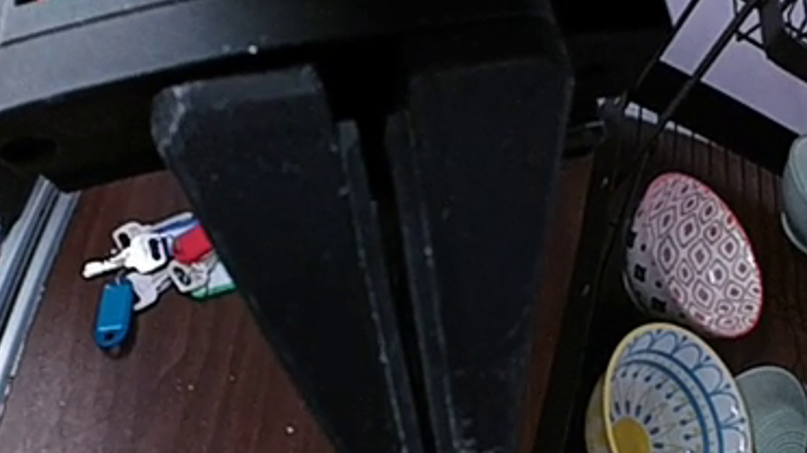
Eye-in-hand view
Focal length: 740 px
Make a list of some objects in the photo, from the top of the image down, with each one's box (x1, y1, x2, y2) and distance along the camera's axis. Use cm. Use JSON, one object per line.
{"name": "red patterned bowl", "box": [625, 173, 764, 338], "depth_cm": 46.9}
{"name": "silver key", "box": [82, 234, 171, 280], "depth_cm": 41.7}
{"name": "silver key", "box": [126, 271, 174, 312], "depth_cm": 40.7}
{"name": "blue key tag", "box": [93, 277, 134, 351], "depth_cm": 38.8}

